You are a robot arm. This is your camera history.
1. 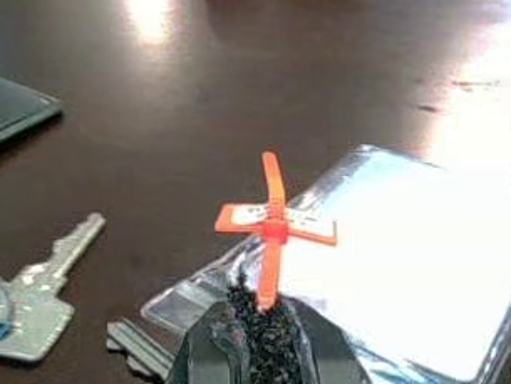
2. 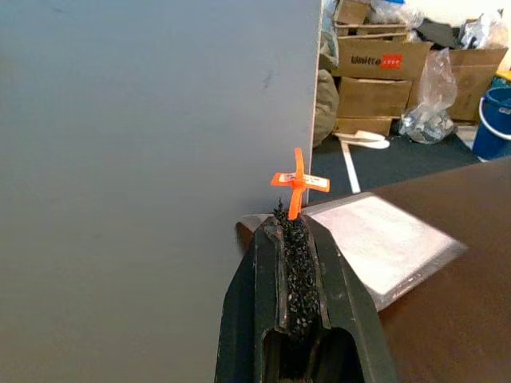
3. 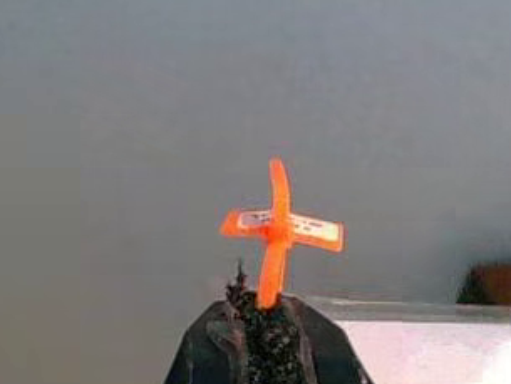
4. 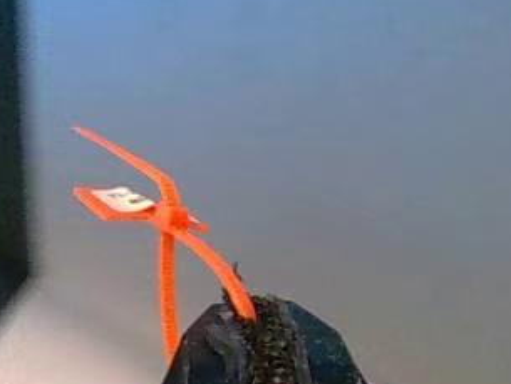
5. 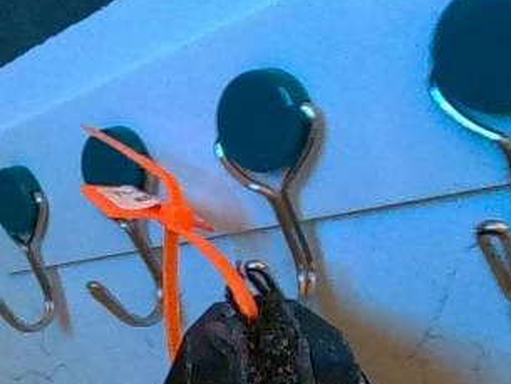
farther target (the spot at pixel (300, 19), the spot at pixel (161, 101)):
spot at pixel (161, 101)
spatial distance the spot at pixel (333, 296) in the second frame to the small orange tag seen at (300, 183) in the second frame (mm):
50
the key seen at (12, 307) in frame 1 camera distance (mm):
163
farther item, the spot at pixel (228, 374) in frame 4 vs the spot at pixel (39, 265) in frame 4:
spot at pixel (39, 265) in frame 4
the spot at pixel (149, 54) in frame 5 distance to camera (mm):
141
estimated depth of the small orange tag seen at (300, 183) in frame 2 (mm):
113
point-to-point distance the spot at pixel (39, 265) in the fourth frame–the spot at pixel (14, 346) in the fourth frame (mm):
139
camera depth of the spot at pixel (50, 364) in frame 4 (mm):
850
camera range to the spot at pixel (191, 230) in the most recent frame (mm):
135
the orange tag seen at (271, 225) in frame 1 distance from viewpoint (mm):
116
